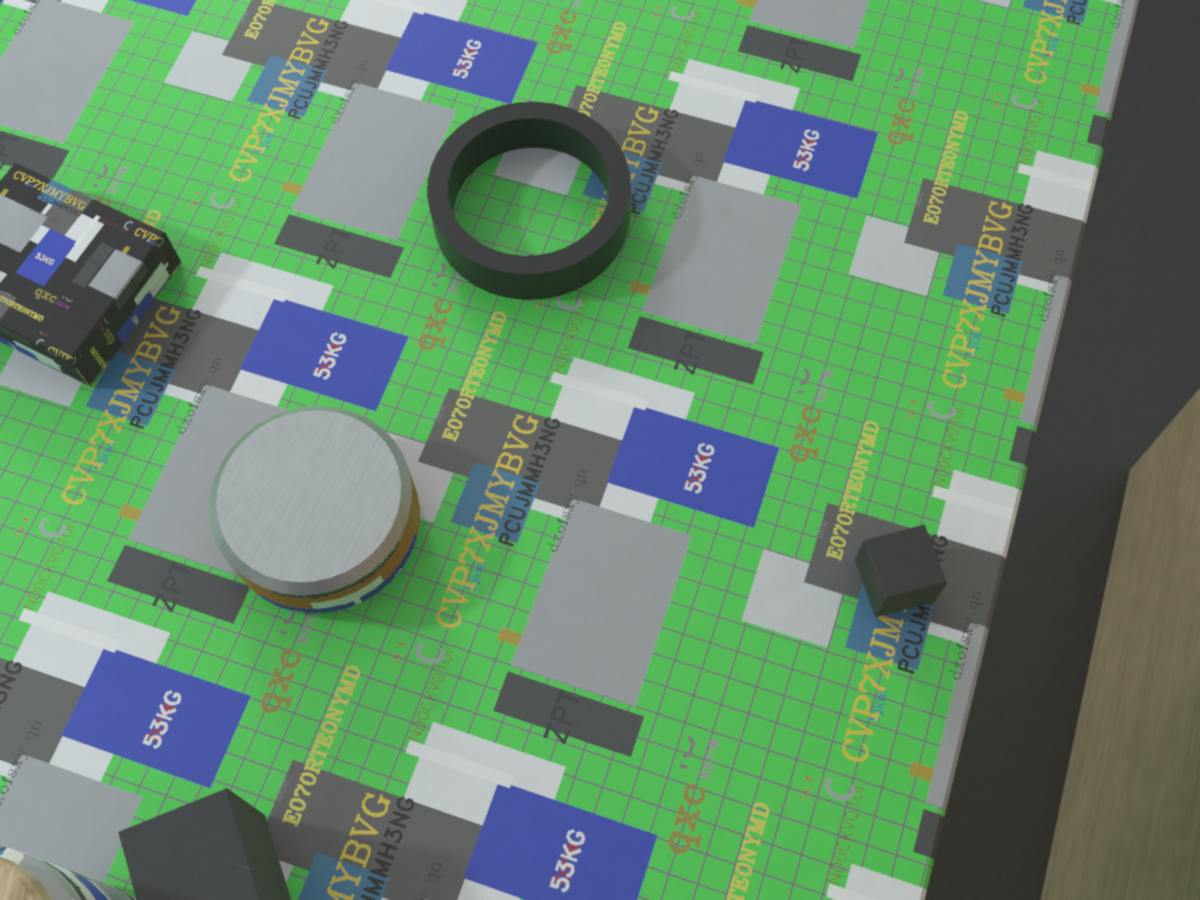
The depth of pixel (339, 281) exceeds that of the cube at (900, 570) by 3.5 inches.
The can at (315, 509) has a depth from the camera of 23.3 inches.
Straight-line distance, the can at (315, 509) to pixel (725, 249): 9.1 inches.
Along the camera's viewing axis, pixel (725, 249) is 26.8 inches out.
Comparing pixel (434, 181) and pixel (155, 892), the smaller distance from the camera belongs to pixel (155, 892).
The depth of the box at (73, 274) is 25.4 inches.
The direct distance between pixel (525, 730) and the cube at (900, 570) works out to 6.6 inches.
